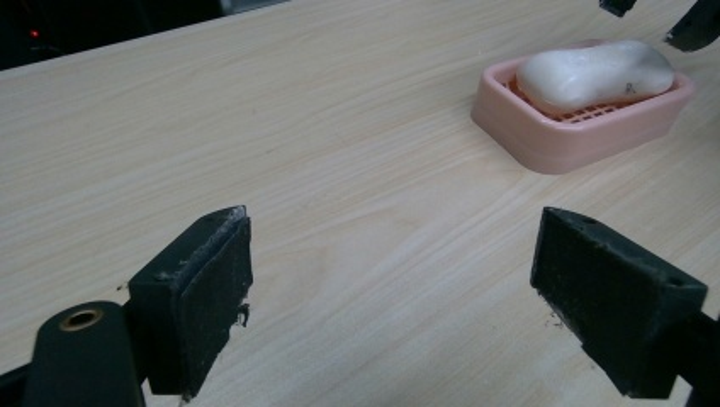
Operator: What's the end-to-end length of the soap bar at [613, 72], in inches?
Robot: ~3.7 in
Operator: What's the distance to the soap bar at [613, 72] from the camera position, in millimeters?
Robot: ~225 mm
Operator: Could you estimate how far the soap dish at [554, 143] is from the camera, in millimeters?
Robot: ~217 mm
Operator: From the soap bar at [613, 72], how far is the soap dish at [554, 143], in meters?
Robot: ~0.061 m
